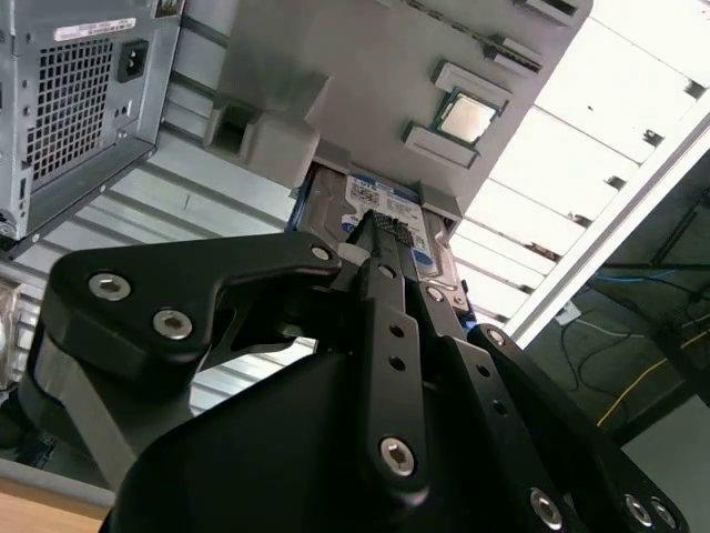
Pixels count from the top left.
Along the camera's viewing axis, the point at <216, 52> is 31.8cm out.
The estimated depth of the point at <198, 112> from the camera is 34.1cm.
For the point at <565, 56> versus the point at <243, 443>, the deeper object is the point at <565, 56>.
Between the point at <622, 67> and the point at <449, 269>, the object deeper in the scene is the point at <622, 67>.
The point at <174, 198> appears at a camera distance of 38.1cm.
